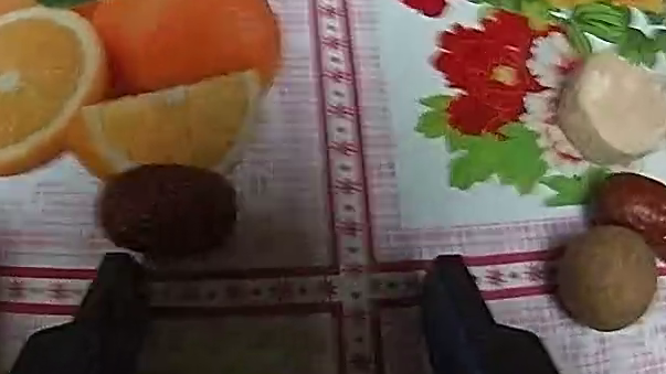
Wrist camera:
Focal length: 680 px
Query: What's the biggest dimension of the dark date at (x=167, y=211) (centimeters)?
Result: 2.8 centimeters
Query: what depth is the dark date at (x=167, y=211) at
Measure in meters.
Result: 0.129 meters
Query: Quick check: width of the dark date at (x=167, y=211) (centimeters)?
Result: 1.8 centimeters
